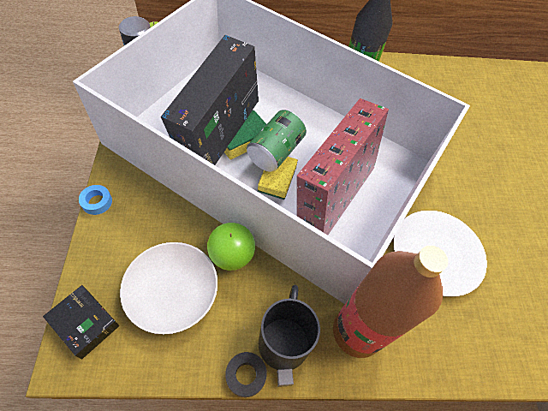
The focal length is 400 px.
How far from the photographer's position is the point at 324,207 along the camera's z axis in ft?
2.147

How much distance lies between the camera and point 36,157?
1.791m

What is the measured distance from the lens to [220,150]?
78.8 cm

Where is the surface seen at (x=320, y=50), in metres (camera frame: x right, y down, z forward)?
(0.098, -0.328, 0.837)

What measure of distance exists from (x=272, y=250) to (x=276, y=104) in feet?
1.264

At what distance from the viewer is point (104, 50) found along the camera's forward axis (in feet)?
7.155

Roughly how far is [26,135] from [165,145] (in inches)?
60.85

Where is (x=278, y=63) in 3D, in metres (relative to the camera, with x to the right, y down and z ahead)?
(0.011, -0.334, 0.935)

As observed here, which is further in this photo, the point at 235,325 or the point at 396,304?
the point at 235,325

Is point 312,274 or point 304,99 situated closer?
point 312,274

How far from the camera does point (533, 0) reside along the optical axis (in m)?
1.088

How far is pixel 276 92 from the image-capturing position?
3.138ft

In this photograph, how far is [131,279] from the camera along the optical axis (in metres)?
0.675

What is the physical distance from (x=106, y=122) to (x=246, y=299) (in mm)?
417

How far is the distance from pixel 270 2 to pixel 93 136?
1.170 m

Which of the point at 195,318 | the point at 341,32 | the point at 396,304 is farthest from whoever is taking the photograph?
the point at 341,32

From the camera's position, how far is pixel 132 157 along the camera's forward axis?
2.604ft
